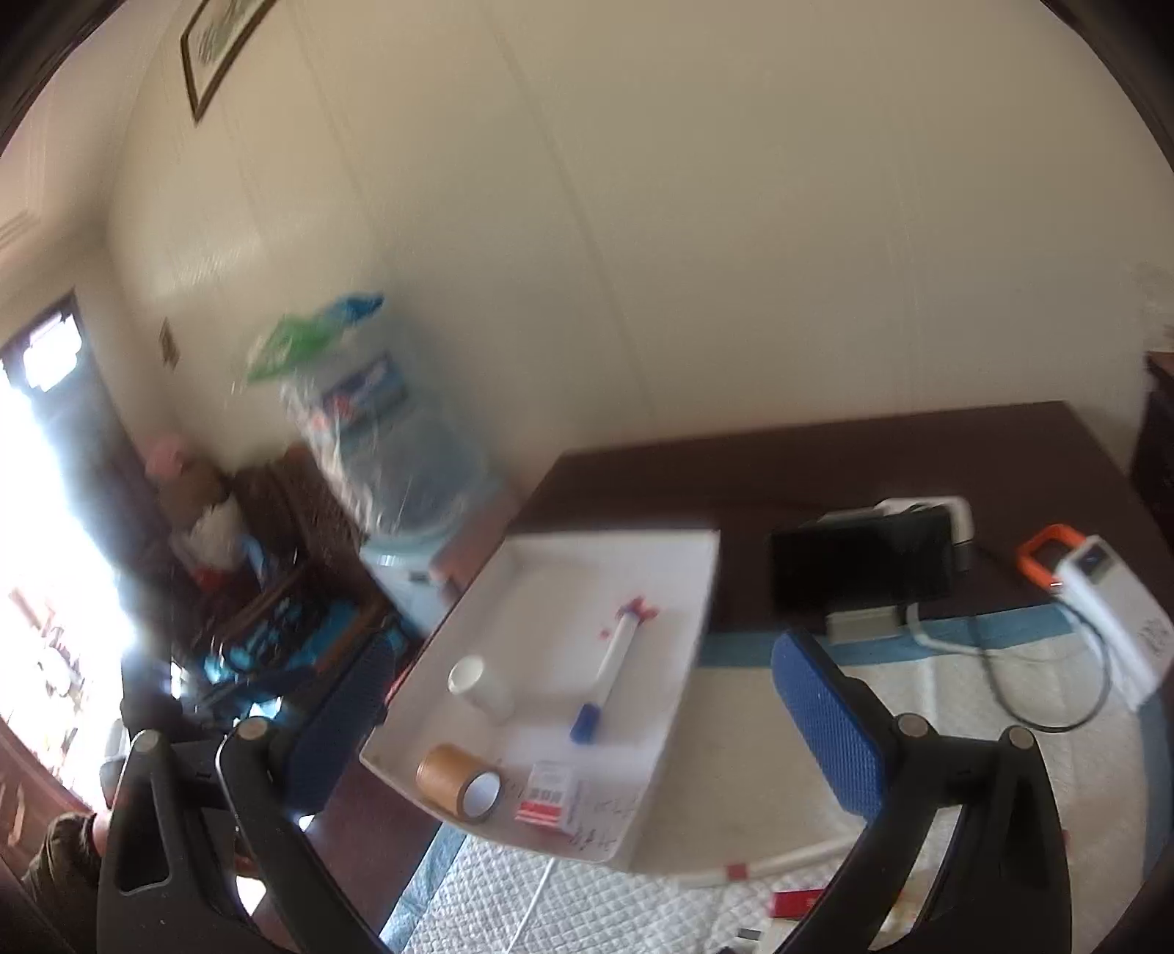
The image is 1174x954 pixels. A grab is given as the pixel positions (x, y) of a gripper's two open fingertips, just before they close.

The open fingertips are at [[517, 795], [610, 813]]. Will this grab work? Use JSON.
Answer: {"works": true}

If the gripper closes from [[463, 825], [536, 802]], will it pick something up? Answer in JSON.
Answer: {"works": false, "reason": "finger_hits_object"}

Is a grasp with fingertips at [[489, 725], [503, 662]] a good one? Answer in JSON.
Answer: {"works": true}

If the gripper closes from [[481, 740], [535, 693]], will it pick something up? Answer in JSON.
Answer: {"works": false, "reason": "misses"}

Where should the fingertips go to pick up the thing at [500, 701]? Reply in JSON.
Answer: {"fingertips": [[460, 715], [510, 671]]}

